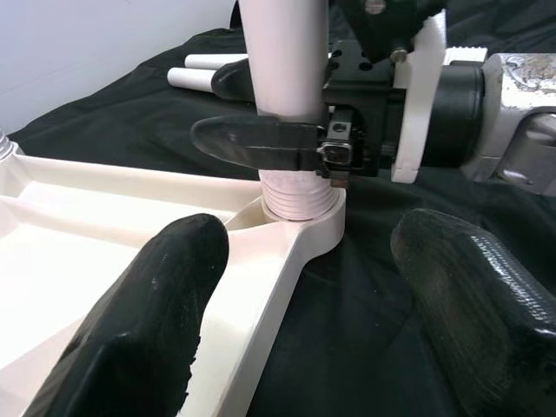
Tell me the distance from the viewpoint to pixel (x=486, y=353). [cm] Digits only.
6.3
Tell me the distance from the viewpoint to pixel (x=489, y=174). [cm] Digits only.
15.9
Tell me the distance from the viewpoint to pixel (x=409, y=132). [cm] Digits only.
15.1
Tell me the distance from the viewpoint to pixel (x=312, y=335). [cm] Digits only.
21.2
Tell me the distance from the viewpoint to pixel (x=395, y=16). [cm] Digits only.
12.0
Tell me the distance from the viewpoint to pixel (x=81, y=238). [cm] Digits only.
28.9
